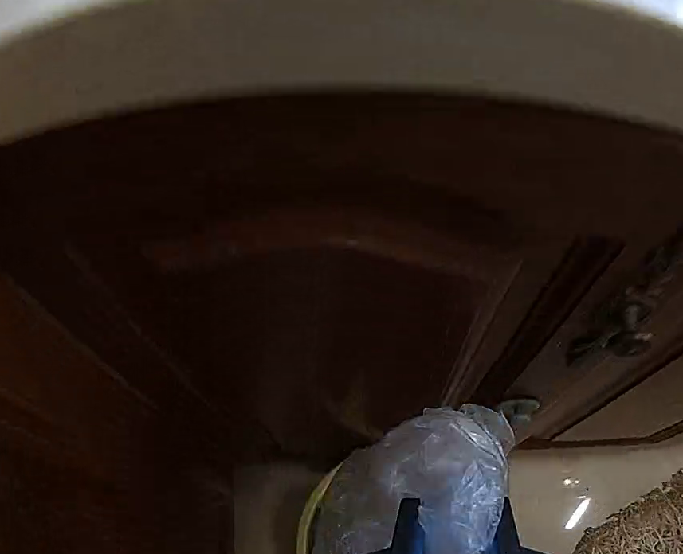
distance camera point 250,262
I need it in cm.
23.2 cm
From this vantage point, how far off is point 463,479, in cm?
9.6 cm
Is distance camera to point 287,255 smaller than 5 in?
No
